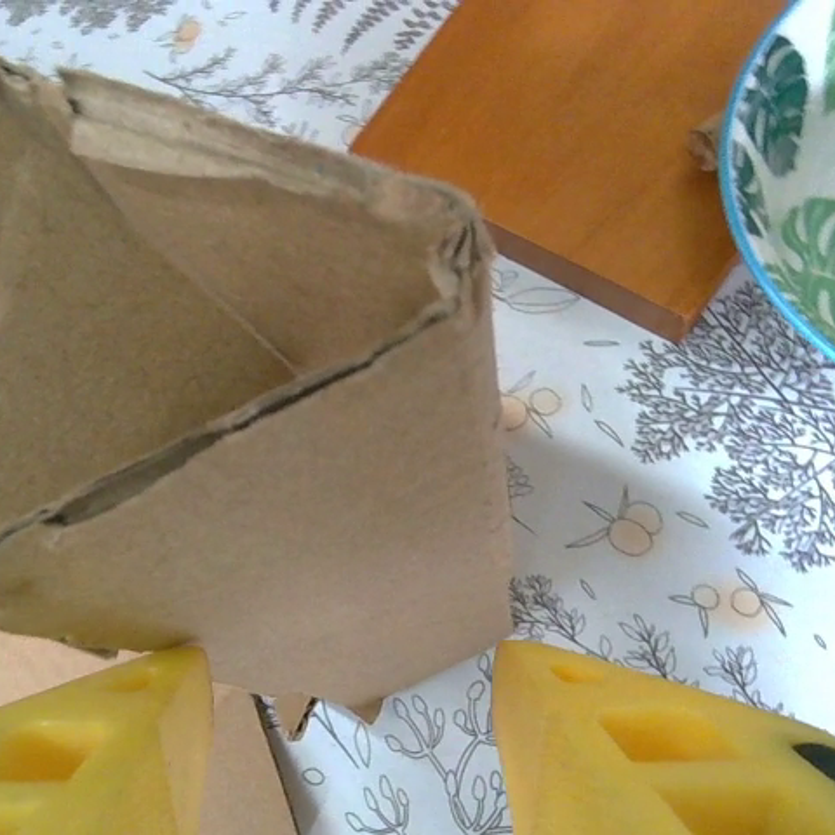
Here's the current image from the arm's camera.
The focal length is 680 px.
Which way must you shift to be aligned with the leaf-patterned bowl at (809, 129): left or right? Should be right.
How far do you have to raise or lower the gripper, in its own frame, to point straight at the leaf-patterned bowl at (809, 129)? Shift 0.066 meters up.
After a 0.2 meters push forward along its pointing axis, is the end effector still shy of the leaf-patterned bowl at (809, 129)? no
